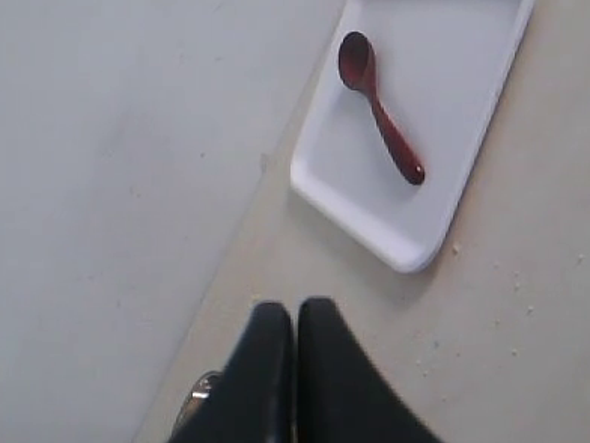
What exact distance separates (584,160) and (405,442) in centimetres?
29.2

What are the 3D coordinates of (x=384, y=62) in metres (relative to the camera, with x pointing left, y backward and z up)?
(-0.068, -0.557, 0.121)

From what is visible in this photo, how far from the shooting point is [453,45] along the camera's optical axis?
471 mm

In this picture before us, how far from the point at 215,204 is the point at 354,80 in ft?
0.753

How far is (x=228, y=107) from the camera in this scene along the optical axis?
0.690 meters

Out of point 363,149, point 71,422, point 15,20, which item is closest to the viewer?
point 363,149

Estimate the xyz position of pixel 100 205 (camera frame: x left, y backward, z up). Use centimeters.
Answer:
(18.8, -71.8, 1.6)

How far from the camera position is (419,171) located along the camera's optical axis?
461mm

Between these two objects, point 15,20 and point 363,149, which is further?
point 15,20

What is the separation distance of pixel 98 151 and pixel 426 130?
343 millimetres

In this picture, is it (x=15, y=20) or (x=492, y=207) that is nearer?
(x=492, y=207)

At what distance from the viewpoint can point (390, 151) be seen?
1.615 ft

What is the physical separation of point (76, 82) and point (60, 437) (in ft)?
1.422

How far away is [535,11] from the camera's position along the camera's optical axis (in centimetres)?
40.5

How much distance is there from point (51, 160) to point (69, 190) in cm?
3.5

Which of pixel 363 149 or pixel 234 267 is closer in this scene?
pixel 363 149

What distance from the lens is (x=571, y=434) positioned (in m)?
0.309

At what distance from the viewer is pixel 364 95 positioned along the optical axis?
1.830 feet

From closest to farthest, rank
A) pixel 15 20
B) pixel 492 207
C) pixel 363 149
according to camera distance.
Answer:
pixel 492 207 → pixel 363 149 → pixel 15 20

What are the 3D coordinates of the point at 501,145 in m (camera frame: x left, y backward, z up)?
(-0.111, -0.399, 0.041)

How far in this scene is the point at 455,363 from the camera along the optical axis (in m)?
0.385

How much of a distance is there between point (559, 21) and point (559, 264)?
0.436ft

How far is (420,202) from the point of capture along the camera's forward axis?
0.455m
